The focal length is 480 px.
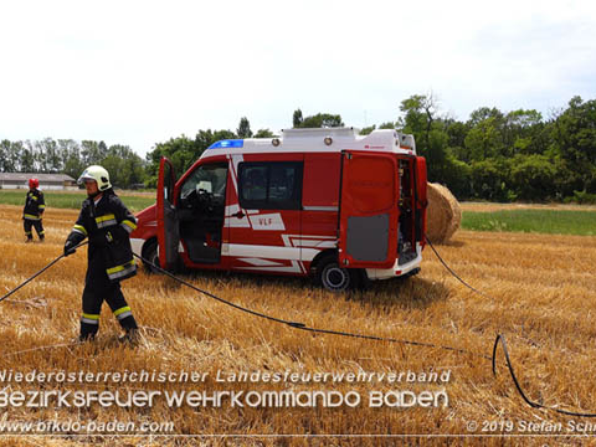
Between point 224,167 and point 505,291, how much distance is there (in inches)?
180

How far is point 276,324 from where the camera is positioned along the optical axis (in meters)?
5.13

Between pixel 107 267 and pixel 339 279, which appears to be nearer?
pixel 107 267

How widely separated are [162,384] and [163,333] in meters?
1.19

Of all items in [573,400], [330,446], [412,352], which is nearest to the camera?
[330,446]

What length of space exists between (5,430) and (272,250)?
14.4 feet

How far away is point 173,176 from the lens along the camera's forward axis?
7670 mm

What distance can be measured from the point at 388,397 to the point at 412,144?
4.86m

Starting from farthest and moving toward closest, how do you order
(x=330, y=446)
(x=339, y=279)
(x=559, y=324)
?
(x=339, y=279), (x=559, y=324), (x=330, y=446)

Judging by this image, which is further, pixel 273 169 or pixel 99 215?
pixel 273 169

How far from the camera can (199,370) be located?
13.2 ft

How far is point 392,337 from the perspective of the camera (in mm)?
4874

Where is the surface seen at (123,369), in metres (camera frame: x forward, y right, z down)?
(3.94, -1.46, 1.22)

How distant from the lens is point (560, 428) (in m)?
3.43

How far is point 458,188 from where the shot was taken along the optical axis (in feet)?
190

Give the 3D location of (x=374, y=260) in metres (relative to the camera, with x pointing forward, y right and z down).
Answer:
(6.47, 1.00, 0.48)

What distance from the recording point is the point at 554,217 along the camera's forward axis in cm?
2431

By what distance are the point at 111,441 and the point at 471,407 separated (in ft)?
8.39

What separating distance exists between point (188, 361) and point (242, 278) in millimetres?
3608

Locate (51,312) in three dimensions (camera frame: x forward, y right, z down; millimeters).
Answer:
(5434, -2875, 1036)

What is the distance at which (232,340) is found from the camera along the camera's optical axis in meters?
4.67

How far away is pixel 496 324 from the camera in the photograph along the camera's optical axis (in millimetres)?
5744

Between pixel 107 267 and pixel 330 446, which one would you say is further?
pixel 107 267
